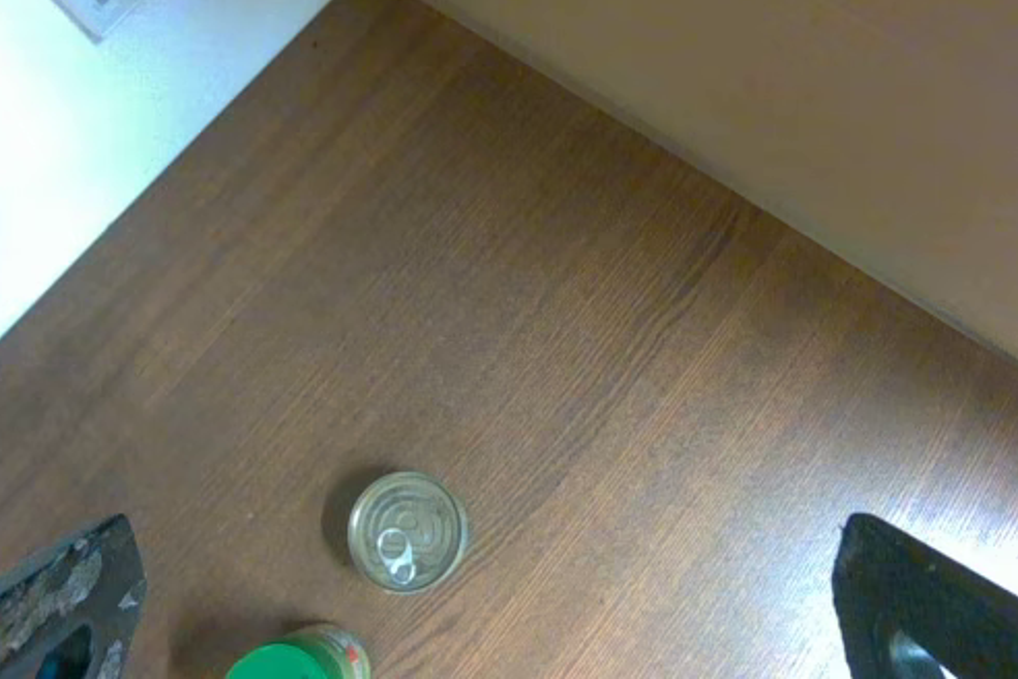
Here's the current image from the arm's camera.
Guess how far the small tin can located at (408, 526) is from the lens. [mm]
The camera is 436 mm from the small tin can located at (408, 526).
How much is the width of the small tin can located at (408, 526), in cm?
roughly 7.6 cm
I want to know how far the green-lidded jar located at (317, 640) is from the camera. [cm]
I'd say 39.6 cm.
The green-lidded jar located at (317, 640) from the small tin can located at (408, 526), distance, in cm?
The distance is about 8.4 cm.
